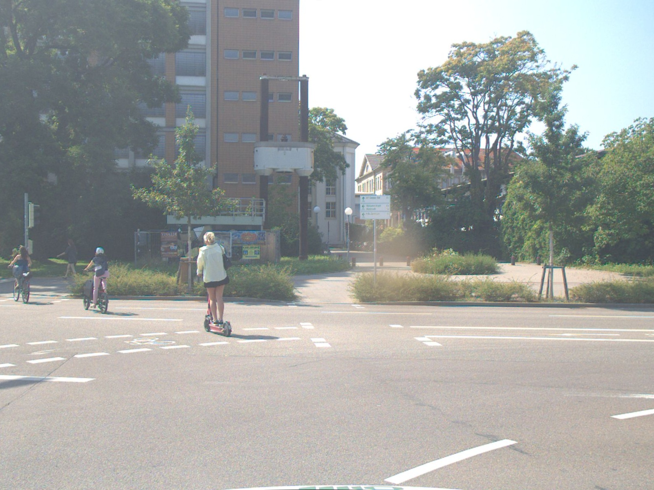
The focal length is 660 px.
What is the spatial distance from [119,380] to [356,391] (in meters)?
2.94

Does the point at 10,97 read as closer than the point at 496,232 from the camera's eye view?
Yes

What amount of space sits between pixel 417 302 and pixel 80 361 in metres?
13.3

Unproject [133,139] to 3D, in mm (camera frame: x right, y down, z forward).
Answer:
(-11445, -5934, 38785)

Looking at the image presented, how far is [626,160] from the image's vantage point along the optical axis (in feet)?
92.9

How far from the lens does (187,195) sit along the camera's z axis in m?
22.1

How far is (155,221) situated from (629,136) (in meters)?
26.9

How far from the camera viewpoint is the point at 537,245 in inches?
1628

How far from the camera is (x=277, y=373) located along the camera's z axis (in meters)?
8.43

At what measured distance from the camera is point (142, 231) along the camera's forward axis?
39896mm

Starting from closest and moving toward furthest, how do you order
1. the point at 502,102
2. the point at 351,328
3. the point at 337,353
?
the point at 337,353, the point at 351,328, the point at 502,102

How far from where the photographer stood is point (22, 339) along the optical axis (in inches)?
466

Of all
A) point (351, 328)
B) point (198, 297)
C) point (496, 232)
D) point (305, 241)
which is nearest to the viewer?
point (351, 328)

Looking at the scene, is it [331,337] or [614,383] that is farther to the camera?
[331,337]

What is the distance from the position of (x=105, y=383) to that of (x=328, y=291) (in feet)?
53.8

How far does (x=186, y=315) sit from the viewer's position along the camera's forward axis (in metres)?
16.6

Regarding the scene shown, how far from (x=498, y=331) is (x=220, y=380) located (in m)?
7.38

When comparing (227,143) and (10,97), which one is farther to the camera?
(227,143)

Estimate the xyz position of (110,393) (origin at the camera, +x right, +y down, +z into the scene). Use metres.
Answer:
(-2.41, 1.57, 7.30)

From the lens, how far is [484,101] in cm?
4939

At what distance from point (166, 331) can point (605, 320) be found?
10.4 meters

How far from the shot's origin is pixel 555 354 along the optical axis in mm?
10320

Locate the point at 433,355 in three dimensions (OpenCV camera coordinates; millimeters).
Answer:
(1619, 1608, 10103)
